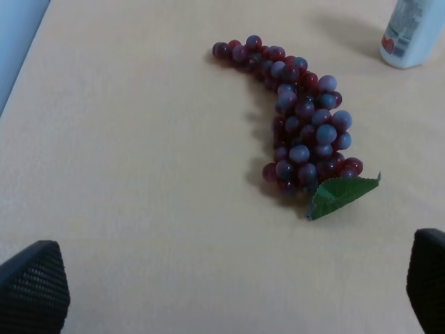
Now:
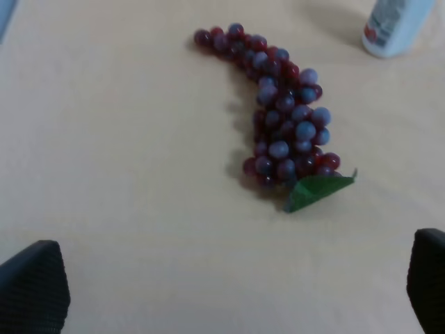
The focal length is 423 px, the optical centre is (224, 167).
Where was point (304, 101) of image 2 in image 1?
[323, 107]
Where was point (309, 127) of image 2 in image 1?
[330, 130]
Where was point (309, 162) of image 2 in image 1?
[331, 166]
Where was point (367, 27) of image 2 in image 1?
[385, 38]
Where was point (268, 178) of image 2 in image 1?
[288, 183]
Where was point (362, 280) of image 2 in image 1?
[390, 289]
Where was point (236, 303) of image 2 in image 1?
[258, 311]
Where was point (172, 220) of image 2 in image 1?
[190, 226]
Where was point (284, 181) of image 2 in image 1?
[305, 186]
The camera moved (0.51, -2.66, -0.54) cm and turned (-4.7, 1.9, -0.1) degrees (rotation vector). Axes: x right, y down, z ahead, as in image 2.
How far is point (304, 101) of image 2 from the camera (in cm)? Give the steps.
Same point in image 1: (323, 107)
Lens distortion: small
Corrected for the turn = (323, 107) rotated by (4.7, -1.9, 0.1) degrees = (310, 72)
Parallax in y = 72 - 101 = -29 px
Pixels from centre = 72 - 167 = -95 px
Depth = (focal length · move down - pixels from centre · move ahead) / parallax = (423 · (-2.66) - (-95) · (-0.54)) / (-29) = (-1125.18 - 51.3) / (-29) = -1176.48 / (-29) = 40.6 cm
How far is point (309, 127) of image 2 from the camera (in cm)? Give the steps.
Same point in image 1: (330, 130)
Lens distortion: small
Corrected for the turn = (330, 130) rotated by (4.7, -1.9, 0.1) degrees = (316, 95)
Parallax in y = 95 - 127 = -32 px
Pixels from centre = 95 - 167 = -72 px
Depth = (focal length · move down - pixels from centre · move ahead) / parallax = (423 · (-2.66) - (-72) · (-0.54)) / (-32) = (-1125.18 - 38.88) / (-32) = -1164.06 / (-32) = 36.4 cm
